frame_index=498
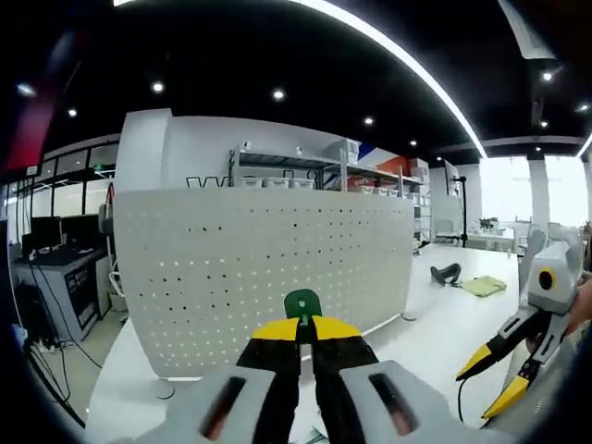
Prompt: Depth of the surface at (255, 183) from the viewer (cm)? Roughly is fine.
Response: 219

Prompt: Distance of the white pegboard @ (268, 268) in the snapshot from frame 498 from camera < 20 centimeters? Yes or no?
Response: no

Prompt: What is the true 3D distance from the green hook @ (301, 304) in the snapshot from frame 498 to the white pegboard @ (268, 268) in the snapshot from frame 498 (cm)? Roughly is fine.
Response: 21

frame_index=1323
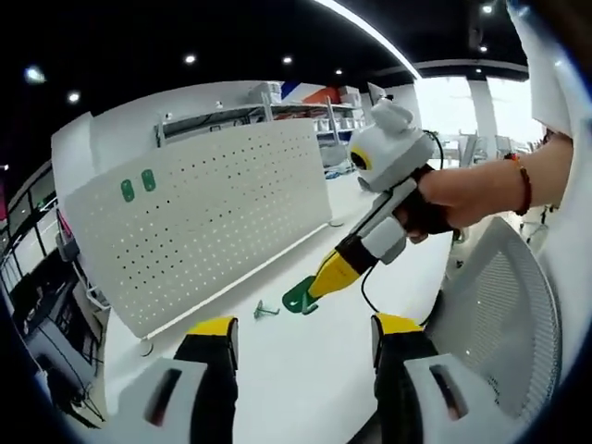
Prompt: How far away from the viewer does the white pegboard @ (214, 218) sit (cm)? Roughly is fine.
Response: 41

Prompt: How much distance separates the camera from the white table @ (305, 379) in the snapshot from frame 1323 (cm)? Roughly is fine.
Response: 21

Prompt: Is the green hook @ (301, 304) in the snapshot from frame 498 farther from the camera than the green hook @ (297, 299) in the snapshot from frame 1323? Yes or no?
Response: no

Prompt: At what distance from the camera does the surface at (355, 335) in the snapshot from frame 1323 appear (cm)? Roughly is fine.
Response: 27

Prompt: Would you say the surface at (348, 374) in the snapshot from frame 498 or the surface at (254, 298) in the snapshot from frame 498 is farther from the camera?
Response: surface at (254, 298) in the snapshot from frame 498

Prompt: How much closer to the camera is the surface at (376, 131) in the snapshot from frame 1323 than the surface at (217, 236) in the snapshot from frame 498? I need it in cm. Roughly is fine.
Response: 14

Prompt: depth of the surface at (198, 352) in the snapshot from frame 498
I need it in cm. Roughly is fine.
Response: 27

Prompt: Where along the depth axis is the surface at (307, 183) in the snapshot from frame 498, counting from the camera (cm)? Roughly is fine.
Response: 244

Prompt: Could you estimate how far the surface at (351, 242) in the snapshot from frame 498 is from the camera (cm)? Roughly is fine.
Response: 41

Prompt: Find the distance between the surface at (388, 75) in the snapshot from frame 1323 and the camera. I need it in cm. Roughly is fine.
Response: 375

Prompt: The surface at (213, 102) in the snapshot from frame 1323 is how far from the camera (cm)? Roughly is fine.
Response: 238

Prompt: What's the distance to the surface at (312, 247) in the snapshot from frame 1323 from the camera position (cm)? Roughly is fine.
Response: 56

